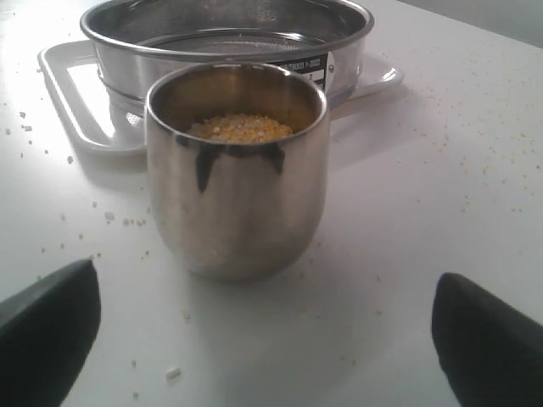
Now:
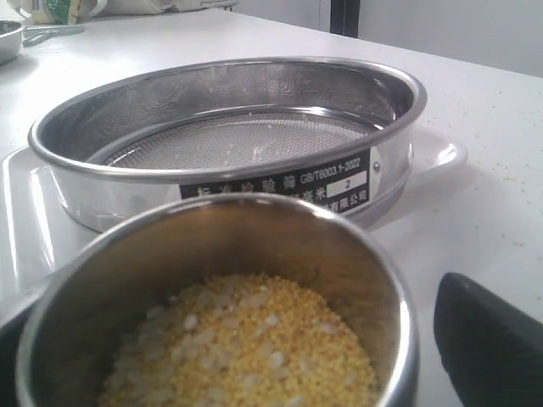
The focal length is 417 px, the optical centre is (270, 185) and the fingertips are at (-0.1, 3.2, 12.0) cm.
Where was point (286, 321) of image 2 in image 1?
[268, 135]
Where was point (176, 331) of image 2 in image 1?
[208, 133]
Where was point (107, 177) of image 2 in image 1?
[142, 54]
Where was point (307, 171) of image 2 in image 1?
[284, 63]
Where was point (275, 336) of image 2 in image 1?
[262, 140]
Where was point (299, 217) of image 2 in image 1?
[277, 74]
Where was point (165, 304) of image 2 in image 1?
[201, 123]
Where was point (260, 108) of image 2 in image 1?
[248, 30]
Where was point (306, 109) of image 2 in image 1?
[286, 35]
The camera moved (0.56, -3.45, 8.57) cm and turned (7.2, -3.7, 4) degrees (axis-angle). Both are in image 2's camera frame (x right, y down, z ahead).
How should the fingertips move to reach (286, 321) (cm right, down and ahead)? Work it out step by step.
Match in image 1: (268, 135)
Lens distortion: small
With the camera's turn undone = (268, 135) rotated by (-7.2, 3.7, -4) degrees = (293, 187)
Shift in y = 187 − 321 = -134 px
Pixels from centre = 187 − 185 = 2 px
Depth = (focal length × move down − pixels from centre × move ahead) ÷ shift = (417 × (-3.45) − 2 × 8.57) ÷ (-134) = (-1438.65 − 17.14) ÷ (-134) = -1455.79 ÷ (-134) = 10.9 cm
Right of the camera = (x − centre x) × depth ÷ focal length = (286 − 270) × 10.9 ÷ 417 = 0.4 cm
Down from the camera = (y − centre y) × depth ÷ focal length = (321 − 185) × 10.9 ÷ 417 = 3.6 cm
From the fingertips = (right, down, depth) − fingertips = (0.4, 3.6, 10.9) − (-0.1, 3.2, 12.0) = (0.5, 0.4, -1.1) cm
Would closing now pinch that exact spot? yes
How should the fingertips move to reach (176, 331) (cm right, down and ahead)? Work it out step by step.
Match in image 1: (208, 133)
Lens distortion: small
With the camera's turn undone = (208, 133) rotated by (-7.2, 3.7, -4) degrees = (234, 189)
Shift in y = 189 − 331 = -142 px
Pixels from centre = 189 − 185 = 4 px
Depth = (focal length × move down − pixels from centre × move ahead) ÷ shift = (417 × (-3.45) − 4 × 8.57) ÷ (-142) = (-1438.65 − 34.28) ÷ (-142) = -1472.93 ÷ (-142) = 10.4 cm
Right of the camera = (x − centre x) × depth ÷ focal length = (176 − 270) × 10.4 ÷ 417 = -2.3 cm
Down from the camera = (y − centre y) × depth ÷ focal length = (331 − 185) × 10.4 ÷ 417 = 3.6 cm
From the fingertips = (right, down, depth) − fingertips = (-2.3, 3.6, 10.4) − (-0.1, 3.2, 12.0) = (-2.2, 0.4, -1.6) cm
Would closing now pinch that exact spot? maybe
